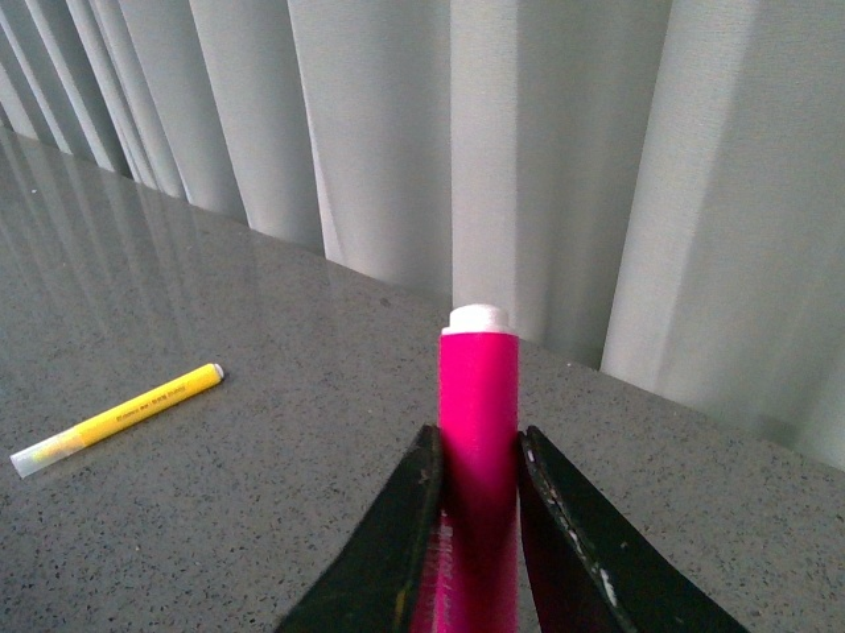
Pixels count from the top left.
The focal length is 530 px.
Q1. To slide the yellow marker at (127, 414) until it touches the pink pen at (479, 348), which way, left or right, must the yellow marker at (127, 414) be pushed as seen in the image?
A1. Right.

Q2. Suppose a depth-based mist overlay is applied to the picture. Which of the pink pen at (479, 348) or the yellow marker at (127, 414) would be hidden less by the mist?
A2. The pink pen.

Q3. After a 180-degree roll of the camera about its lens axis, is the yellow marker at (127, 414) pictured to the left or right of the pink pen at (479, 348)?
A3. Right.

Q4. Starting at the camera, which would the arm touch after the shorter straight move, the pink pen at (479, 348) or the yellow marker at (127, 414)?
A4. The pink pen.

